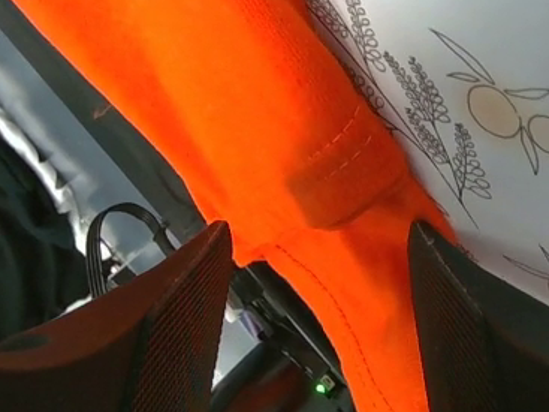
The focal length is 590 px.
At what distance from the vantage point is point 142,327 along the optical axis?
8.5 cm

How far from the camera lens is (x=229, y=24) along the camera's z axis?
0.12 metres

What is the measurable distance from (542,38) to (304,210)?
6.8cm

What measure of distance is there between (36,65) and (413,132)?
0.995 ft

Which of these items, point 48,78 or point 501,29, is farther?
point 48,78

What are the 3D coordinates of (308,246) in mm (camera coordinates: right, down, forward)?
(9, 10, 156)

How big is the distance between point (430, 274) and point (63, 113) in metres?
0.34

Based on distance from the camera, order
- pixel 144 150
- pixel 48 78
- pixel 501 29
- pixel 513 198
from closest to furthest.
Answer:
1. pixel 501 29
2. pixel 513 198
3. pixel 144 150
4. pixel 48 78

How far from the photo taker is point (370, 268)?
0.15 m

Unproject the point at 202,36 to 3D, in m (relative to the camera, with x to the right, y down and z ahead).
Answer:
(-0.016, -0.037, 0.127)

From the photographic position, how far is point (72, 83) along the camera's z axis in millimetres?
325

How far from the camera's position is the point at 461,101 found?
0.352ft

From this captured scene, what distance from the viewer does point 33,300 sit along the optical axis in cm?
103.9

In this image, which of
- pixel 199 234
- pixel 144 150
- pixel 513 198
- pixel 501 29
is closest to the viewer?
pixel 501 29

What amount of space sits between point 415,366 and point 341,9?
0.10 meters

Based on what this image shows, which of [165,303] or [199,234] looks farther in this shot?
[199,234]

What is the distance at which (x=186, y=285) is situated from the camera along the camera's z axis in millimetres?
104

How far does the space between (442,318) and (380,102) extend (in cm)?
4.9

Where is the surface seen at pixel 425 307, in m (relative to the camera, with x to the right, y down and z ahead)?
(0.031, 0.021, 0.122)

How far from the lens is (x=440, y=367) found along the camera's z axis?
0.11 meters

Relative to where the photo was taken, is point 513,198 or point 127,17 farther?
point 127,17

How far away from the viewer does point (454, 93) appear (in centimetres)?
10.7

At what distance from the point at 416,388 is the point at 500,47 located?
0.352 feet
